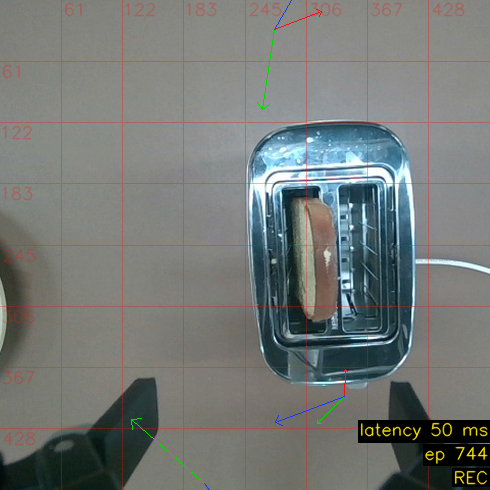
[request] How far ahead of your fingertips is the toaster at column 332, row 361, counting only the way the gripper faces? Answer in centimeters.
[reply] 20.6 centimetres
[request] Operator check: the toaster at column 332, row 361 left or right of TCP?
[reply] right
